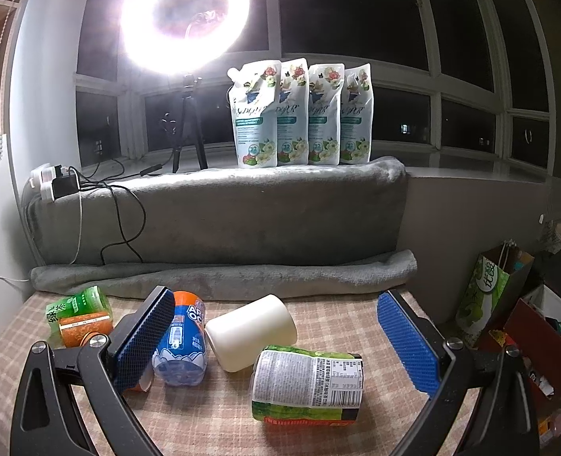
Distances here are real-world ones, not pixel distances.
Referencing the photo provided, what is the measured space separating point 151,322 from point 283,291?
31.6 centimetres

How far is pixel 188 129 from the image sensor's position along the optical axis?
416 mm

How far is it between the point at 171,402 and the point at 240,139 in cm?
46.9

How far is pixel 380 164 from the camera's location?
15.99 inches

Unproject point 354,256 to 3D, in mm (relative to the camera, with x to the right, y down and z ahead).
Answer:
(138, 53, 439)

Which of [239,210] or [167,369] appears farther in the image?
[239,210]

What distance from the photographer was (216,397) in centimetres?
22.8

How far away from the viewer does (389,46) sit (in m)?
0.928

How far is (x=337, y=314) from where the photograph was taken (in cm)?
35.7

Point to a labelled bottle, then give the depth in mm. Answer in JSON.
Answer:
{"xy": [308, 385], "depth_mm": 176}

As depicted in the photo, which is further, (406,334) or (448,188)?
(448,188)

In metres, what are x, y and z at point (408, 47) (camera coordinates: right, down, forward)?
(0.711, -0.974, 0.928)

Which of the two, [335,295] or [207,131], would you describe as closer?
[335,295]

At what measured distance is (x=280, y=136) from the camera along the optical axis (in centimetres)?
47.3

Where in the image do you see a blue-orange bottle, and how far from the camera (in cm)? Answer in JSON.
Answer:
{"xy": [181, 345], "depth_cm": 23.3}

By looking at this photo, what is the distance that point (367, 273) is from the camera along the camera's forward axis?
381 mm

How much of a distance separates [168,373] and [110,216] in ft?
0.999

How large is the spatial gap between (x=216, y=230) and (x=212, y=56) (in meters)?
0.337

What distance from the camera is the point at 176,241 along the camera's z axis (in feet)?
1.310
